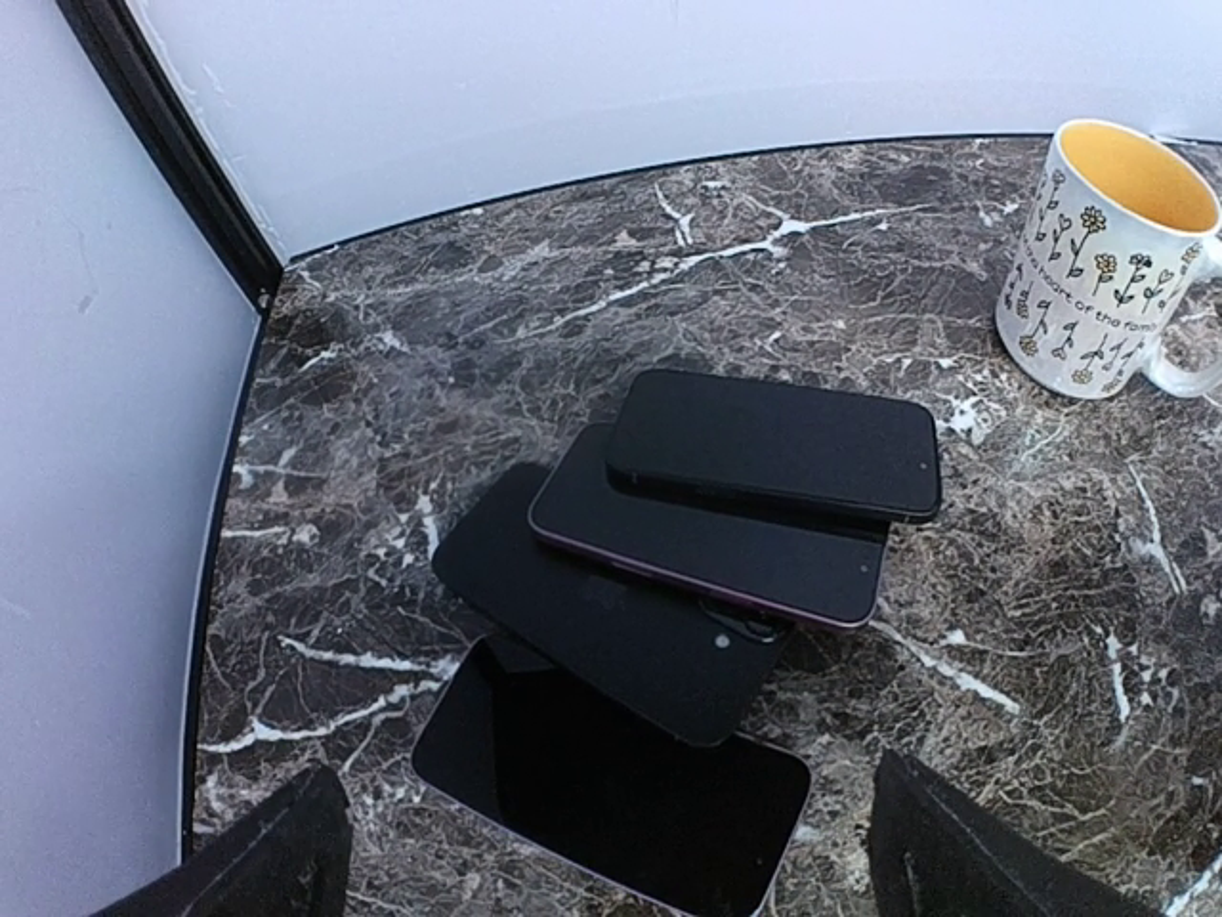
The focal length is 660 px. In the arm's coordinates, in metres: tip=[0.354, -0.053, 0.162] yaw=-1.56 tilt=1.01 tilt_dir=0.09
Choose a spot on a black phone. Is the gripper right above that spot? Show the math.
Black phone: at (669, 820)
Where the gripper would land: (661, 829)
Offset right in the picture: about 0.003 m
Offset up in the picture: about 0.003 m
Picture right, in the arm's axes = (cos(yaw), sin(yaw)) = (cos(-1.56), sin(-1.56)) = (0.011, -1.000)
Picture up, in the arm's axes = (-sin(yaw), cos(yaw)) = (1.000, 0.011)
Move = offset right * picture right + offset up * picture up = 0.003 * (0.011, -1.000) + 0.003 * (1.000, 0.011) = (0.003, -0.003) m
Target = tip + move = (0.354, -0.053) + (0.003, -0.003) = (0.357, -0.056) m
Distance to move = sqrt(0.003^2 + (-0.003)^2) = 0.004 m
Lined up (within 0.02 m)? 0.004 < 0.02, so yes
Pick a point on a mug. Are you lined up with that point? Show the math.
Mug: at (1117, 237)
Where the gripper would land: (661, 829)
Offset right in the picture: about 0.207 m
Offset up in the picture: about 0.175 m
Picture right, in the arm's axes = (cos(yaw), sin(yaw)) = (cos(-1.56), sin(-1.56)) = (0.011, -1.000)
Picture up, in the arm's axes = (-sin(yaw), cos(yaw)) = (1.000, 0.011)
Move = offset right * picture right + offset up * picture up = 0.207 * (0.011, -1.000) + 0.175 * (1.000, 0.011) = (0.177, -0.205) m
Target = tip + move = (0.354, -0.053) + (0.177, -0.205) = (0.531, -0.258) m
Distance to move = sqrt(0.177^2 + (-0.205)^2) = 0.271 m
Lined up (within 0.02 m)? 0.271 >= 0.02, so no
